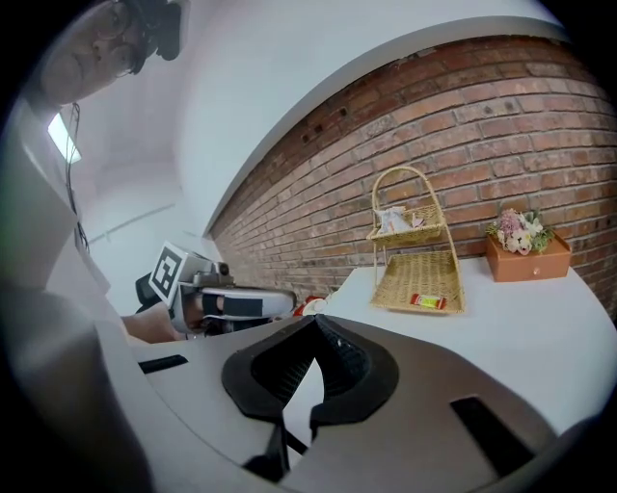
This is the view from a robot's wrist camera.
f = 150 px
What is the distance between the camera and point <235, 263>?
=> It's 70.6 in away.
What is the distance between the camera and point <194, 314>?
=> It's 4.9 in away.
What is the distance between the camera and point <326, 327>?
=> It's 3.5 in away.
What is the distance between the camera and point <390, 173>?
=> It's 16.9 in away.
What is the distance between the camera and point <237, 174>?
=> It's 28.6 in away.
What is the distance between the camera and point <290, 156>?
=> It's 24.8 in away.
